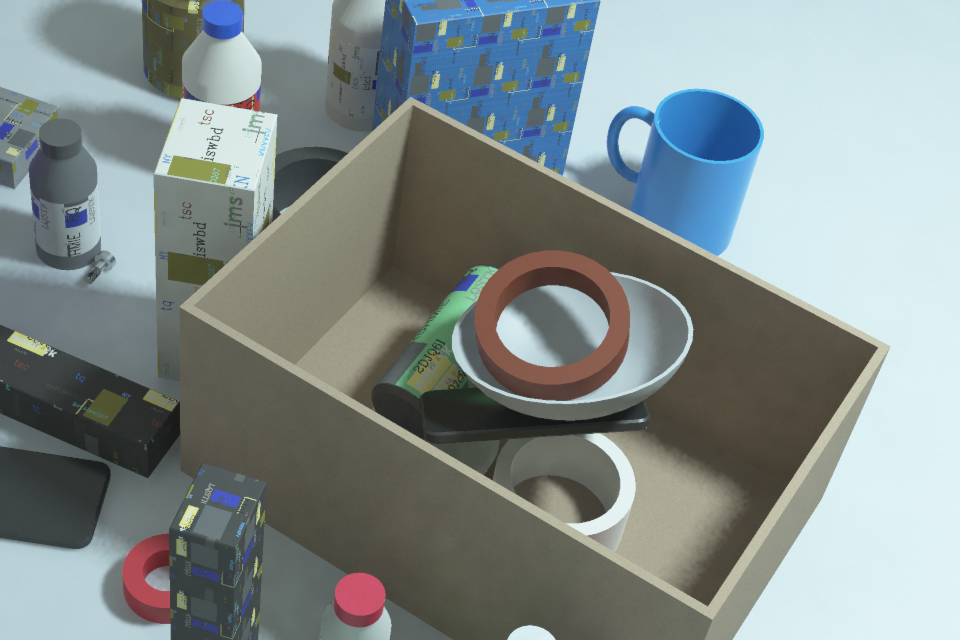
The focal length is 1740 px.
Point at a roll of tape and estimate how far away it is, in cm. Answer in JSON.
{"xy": [552, 275], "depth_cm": 117.1}
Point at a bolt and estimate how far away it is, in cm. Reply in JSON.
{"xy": [100, 265], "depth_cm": 131.7}
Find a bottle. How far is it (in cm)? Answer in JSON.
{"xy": [64, 198], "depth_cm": 126.9}
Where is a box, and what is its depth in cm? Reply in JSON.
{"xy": [206, 205], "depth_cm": 113.1}
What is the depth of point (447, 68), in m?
1.296
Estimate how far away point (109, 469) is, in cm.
119.8
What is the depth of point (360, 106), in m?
1.449
